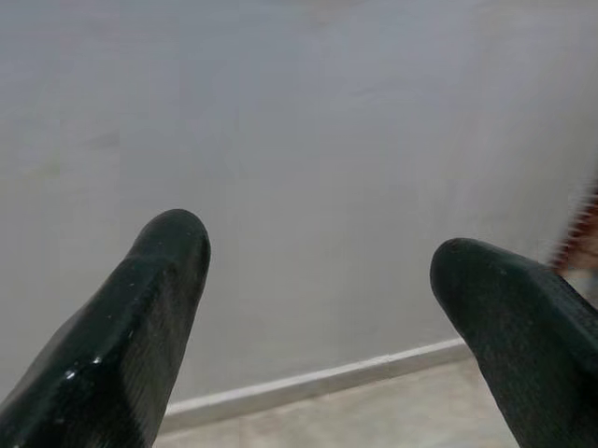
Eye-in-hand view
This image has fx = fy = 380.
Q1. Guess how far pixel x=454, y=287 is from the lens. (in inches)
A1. That's 3.7 inches.

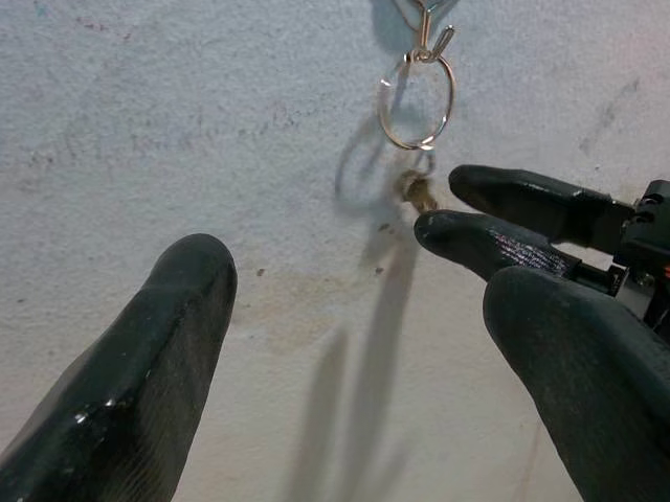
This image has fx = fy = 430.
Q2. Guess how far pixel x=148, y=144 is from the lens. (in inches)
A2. That's 6.3 inches.

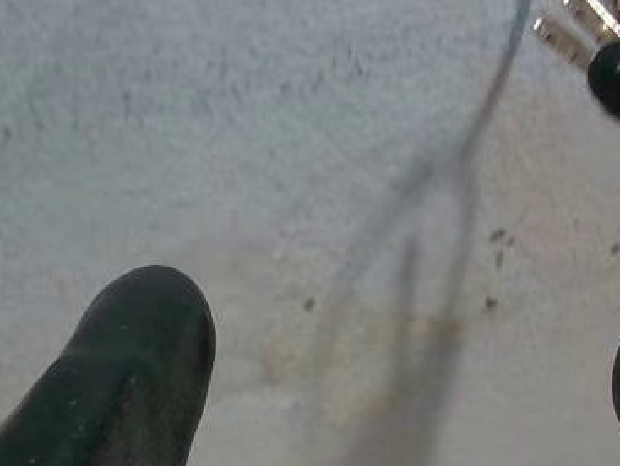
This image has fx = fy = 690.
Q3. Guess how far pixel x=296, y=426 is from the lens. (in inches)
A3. That's 9.4 inches.

